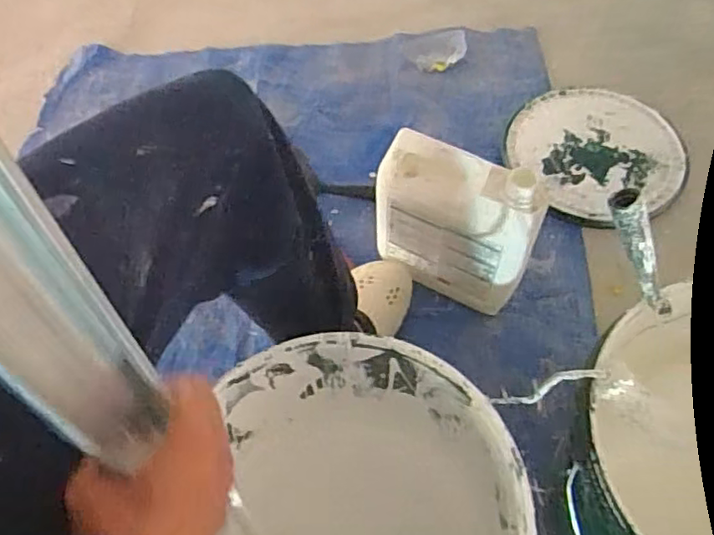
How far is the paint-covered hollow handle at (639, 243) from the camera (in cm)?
51.5
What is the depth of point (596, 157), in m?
1.048
